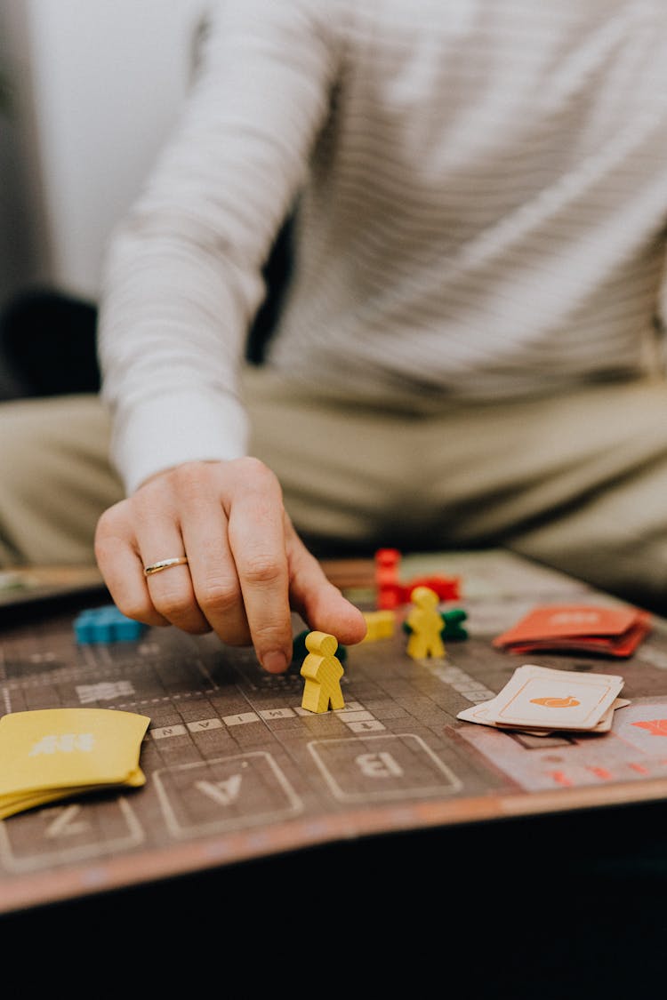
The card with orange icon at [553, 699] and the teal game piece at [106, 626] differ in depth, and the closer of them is the card with orange icon.
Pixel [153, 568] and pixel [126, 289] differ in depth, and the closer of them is pixel [153, 568].
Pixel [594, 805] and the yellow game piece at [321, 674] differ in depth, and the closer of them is pixel [594, 805].
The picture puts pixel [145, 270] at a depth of 71.1 centimeters.
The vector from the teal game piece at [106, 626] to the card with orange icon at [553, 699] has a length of 22.0 centimeters.
